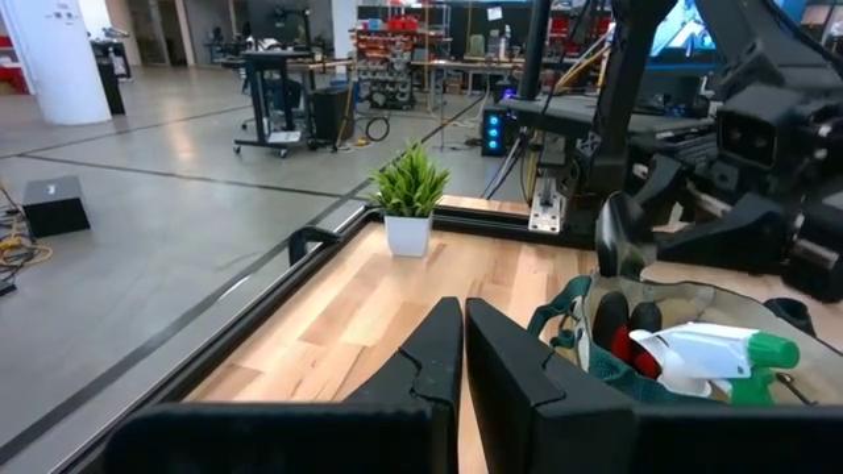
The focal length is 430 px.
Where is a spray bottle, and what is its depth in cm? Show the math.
Location: (706, 354)
Opposite edges: (708, 395), (717, 324)
Size in the image = √((717 - 708)² + (395 - 324)²) = 72 px
Real size ≈ 3.9 cm
Depth = focal length × real size / size in the image = 430 × 3.9 / 72 = 23.3 cm
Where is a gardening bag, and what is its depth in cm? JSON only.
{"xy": [718, 310], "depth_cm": 32.3}
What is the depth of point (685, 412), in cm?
3.5
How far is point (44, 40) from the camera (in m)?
4.347
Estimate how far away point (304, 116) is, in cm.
441.5
